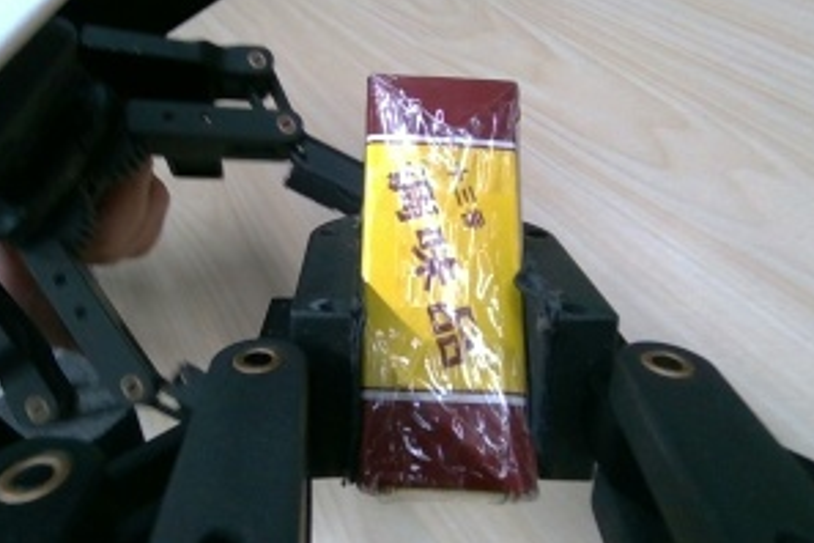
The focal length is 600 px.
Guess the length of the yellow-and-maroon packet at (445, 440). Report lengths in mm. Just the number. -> 63
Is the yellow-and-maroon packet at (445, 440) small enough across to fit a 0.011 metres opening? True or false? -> false
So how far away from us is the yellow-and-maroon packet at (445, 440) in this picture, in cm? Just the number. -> 8.0
